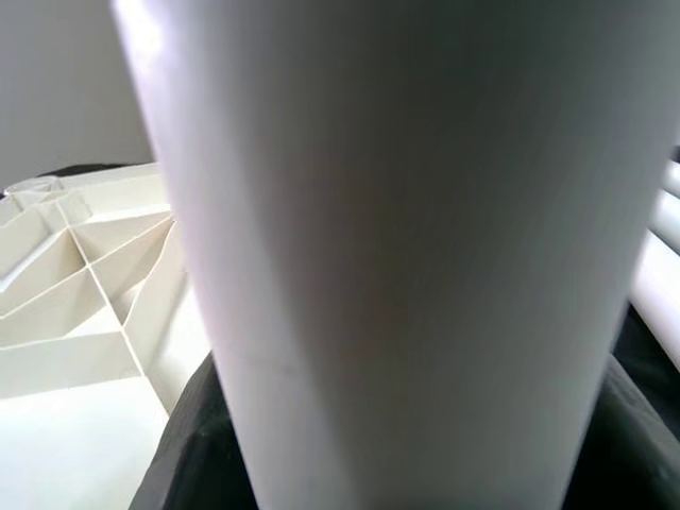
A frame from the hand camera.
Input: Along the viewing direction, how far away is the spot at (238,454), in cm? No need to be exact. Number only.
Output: 6
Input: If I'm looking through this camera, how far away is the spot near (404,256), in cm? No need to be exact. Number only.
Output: 5
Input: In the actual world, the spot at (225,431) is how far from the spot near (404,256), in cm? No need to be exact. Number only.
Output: 4
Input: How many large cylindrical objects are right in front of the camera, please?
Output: Just one.
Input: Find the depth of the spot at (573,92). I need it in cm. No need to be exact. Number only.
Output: 4
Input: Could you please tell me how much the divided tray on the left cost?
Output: The photo can't show its price.
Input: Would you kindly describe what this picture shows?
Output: A blurry, pale grey, tapered cylindrical object fills the middle of the view, with a cream-white structure divided into compartments on the left, dark material below, and white rounded shapes at the right edge.
